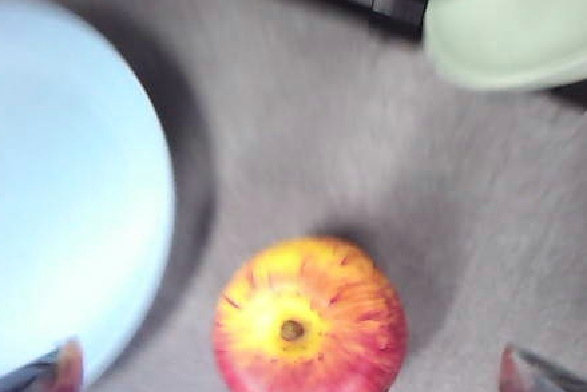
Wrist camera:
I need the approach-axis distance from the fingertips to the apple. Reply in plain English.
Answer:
In the gripper's forward direction, the gap from the tips to the apple measures 0.065m.
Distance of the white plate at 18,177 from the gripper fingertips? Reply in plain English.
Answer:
The white plate at 18,177 is located 0.215m from the end effector's fingertips.
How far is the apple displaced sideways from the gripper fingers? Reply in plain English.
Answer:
Measured left/right from the fingertips, the apple sits 0.006m right.
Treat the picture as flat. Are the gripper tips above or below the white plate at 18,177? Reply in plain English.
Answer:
In the picture, the gripper tips are below the white plate at 18,177.
